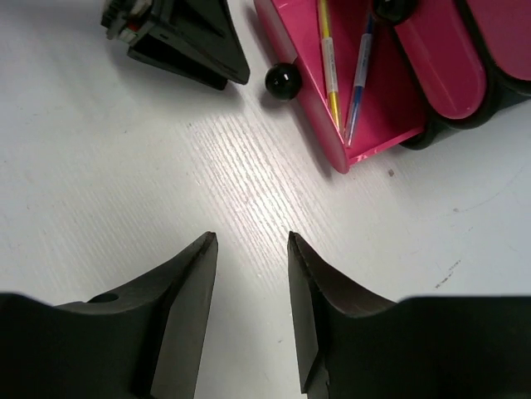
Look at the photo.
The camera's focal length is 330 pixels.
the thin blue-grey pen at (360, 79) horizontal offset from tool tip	8.7 centimeters right.
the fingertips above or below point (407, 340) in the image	Above.
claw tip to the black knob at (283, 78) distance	15.3 centimeters.
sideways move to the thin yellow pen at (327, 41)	5.8 centimeters right.
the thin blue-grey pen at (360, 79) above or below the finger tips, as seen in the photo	Above.
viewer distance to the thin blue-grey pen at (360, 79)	27.9 centimeters.
